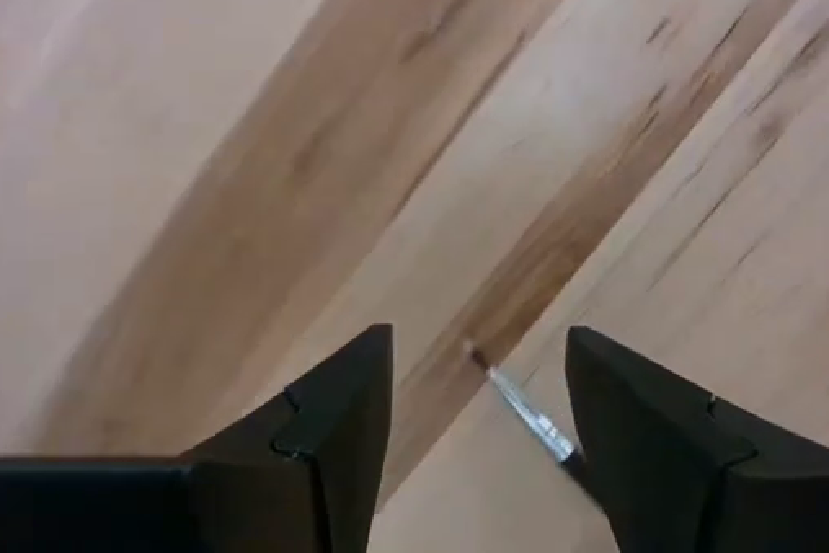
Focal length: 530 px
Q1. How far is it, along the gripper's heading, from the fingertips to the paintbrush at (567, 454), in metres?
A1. 0.020 m

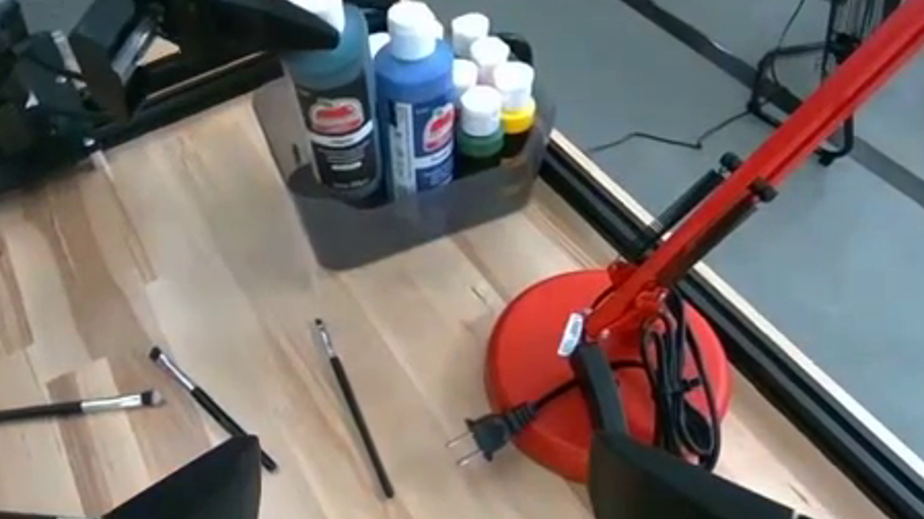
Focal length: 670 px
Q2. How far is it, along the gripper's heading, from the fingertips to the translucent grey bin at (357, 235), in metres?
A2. 0.382 m

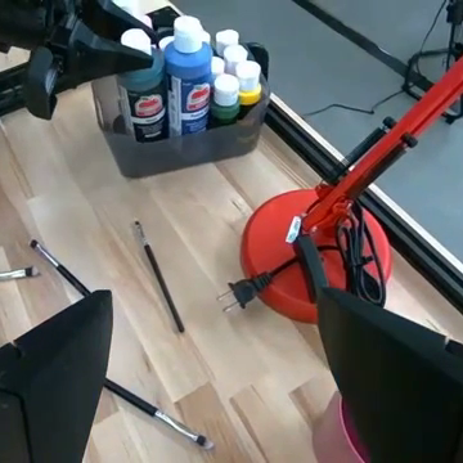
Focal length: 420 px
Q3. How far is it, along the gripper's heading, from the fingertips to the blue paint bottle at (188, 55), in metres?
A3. 0.354 m

